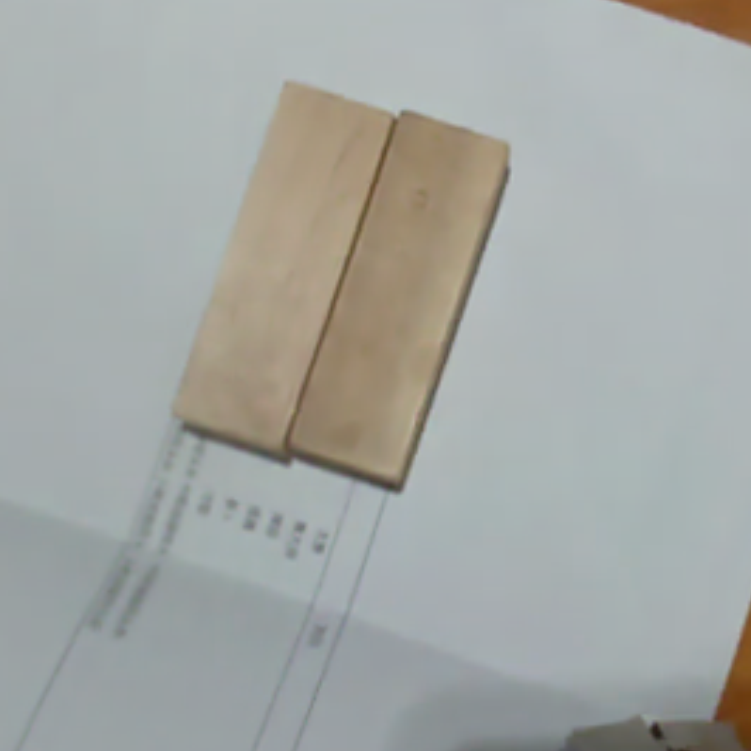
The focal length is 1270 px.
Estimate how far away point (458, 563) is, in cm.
27.4
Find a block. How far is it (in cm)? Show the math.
Position in the image: (331, 131)
Opposite edges: (228, 439), (337, 97)
Span in the image = sqrt((337 - 228)^2 + (439 - 97)^2) = 359 px
Real span: about 7.5 cm
Distance = focal length * real span / span in the image = 1270 * 7.5 / 359 = 26.5 cm
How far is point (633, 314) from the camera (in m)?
0.278
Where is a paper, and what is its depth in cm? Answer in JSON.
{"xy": [35, 650], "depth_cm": 27.4}
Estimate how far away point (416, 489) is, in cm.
27.6
